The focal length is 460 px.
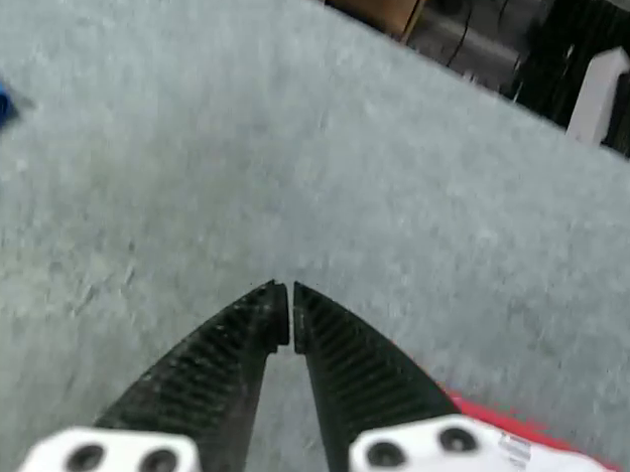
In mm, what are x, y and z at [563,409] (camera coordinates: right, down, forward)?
(167, 116, 310)

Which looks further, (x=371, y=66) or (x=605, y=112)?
(x=605, y=112)

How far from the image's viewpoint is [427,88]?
35.3cm

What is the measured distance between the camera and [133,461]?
7.4 cm

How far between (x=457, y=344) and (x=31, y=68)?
355 mm

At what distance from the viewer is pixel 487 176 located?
0.342 m

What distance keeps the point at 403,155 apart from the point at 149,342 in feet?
0.714

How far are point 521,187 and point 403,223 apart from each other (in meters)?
0.096

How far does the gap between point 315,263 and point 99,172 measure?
0.523ft

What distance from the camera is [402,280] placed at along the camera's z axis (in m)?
0.317

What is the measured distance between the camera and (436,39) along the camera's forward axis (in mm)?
1197

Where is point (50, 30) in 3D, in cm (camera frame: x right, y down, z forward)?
(-19.4, -15.1, 33.2)

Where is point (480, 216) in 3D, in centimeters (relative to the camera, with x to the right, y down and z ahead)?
(12.0, -1.4, 33.5)

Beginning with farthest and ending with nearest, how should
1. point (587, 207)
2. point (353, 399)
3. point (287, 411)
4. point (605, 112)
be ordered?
point (605, 112), point (587, 207), point (287, 411), point (353, 399)

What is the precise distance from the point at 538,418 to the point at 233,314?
0.890 feet

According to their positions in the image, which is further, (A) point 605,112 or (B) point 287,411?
(A) point 605,112

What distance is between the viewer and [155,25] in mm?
342

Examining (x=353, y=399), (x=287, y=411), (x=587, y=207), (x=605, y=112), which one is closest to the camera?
(x=353, y=399)

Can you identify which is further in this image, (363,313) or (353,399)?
(363,313)

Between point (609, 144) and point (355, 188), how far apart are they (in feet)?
2.848

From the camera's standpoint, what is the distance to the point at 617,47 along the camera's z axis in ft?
3.516

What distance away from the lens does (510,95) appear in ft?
3.759

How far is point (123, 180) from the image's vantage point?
12.26 inches
